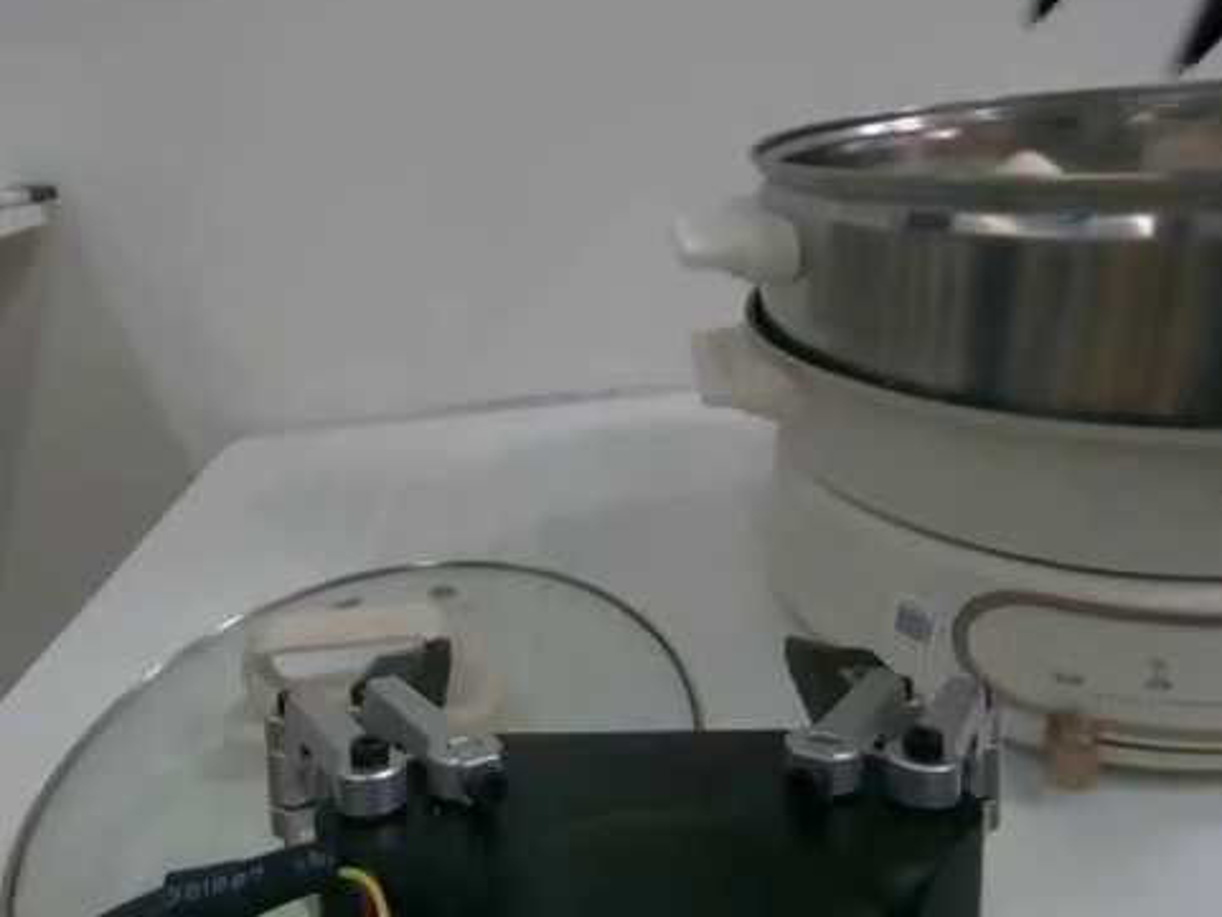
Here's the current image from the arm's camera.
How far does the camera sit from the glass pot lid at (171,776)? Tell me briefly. Looks like 0.365 m.
